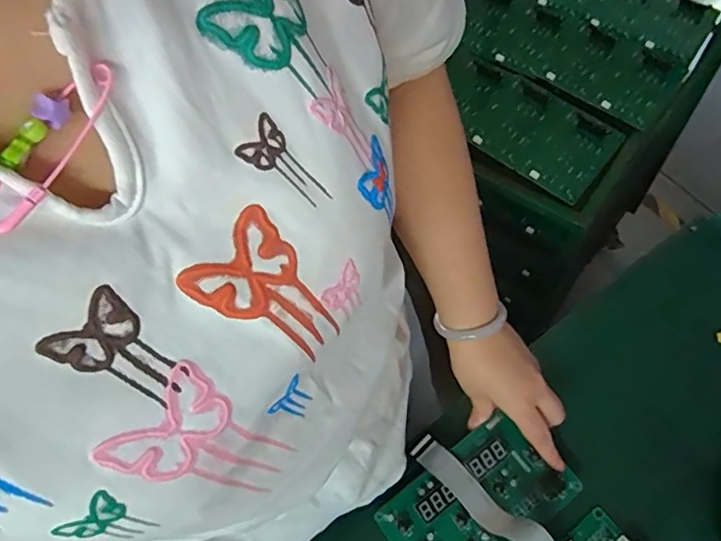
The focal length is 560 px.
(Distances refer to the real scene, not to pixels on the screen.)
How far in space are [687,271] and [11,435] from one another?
0.687 metres

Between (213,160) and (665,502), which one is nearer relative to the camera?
(213,160)

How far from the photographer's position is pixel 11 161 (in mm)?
168

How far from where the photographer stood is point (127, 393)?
0.200m

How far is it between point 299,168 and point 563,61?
2.793ft

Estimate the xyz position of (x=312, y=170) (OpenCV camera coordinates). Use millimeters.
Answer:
(-18, -38, 219)

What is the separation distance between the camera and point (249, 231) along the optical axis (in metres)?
0.213

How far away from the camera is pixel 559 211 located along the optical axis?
2.627 ft

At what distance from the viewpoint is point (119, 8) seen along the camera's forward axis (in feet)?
0.577

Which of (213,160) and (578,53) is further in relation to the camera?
(578,53)

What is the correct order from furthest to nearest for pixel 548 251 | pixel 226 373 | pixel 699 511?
pixel 548 251 → pixel 699 511 → pixel 226 373

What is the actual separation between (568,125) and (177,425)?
2.616 feet

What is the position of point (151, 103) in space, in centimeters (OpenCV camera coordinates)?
(-6.6, -5.3, 18.7)

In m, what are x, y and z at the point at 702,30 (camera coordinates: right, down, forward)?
(0.612, -0.430, 0.971)

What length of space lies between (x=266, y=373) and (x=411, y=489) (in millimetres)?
326

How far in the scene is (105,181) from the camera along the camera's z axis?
194 mm

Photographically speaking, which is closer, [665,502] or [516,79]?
[665,502]

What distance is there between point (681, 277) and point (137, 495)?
64.8 cm

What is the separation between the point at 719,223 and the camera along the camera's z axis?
63.5 centimetres

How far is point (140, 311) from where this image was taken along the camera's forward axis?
0.200 meters

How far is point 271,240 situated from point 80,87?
0.253ft

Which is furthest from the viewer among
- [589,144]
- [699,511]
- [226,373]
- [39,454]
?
[589,144]

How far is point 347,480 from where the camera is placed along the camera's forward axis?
0.414 meters
